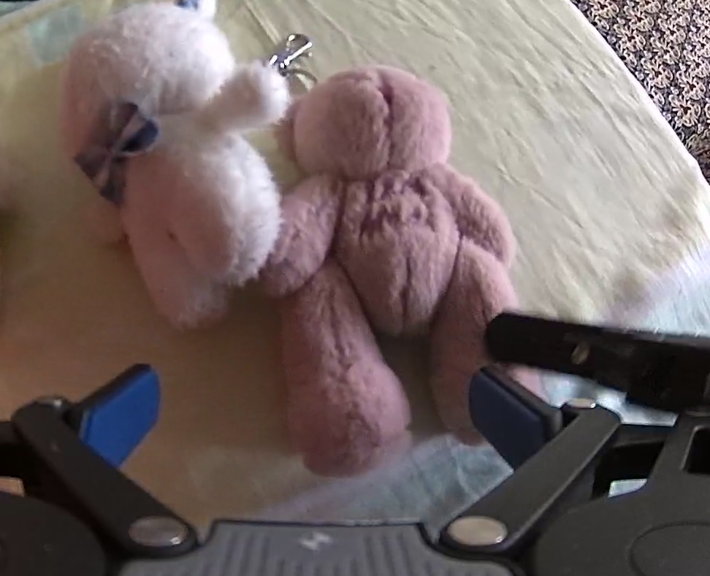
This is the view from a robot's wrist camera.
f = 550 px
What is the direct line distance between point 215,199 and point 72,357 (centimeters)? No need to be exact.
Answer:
Best guess: 9 cm.
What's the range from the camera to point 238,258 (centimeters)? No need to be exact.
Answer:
I'd estimate 16 cm.
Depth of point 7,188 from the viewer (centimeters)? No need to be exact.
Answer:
The camera is 19 cm from point 7,188.
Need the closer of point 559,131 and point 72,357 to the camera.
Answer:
Point 72,357.
